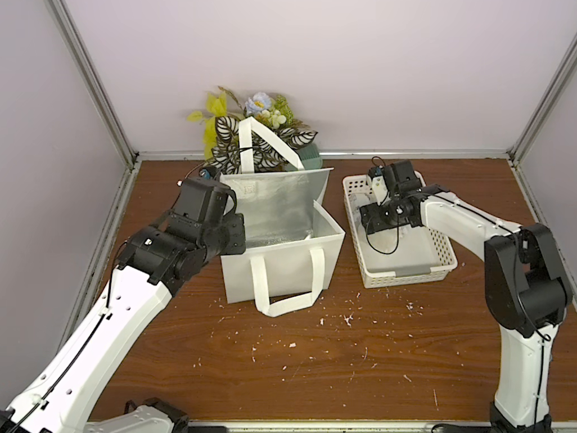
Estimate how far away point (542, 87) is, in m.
1.081
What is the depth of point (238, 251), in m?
0.668
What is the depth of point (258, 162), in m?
0.913
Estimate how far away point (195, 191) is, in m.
0.543
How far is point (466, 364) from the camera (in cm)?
85.1
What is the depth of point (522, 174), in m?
1.249
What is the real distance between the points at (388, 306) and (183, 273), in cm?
58.0
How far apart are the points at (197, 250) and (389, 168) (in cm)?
45.4
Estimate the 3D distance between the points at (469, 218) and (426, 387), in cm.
39.9
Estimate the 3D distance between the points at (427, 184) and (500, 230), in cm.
47.6
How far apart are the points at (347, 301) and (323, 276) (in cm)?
19.7
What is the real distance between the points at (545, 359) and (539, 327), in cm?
5.9
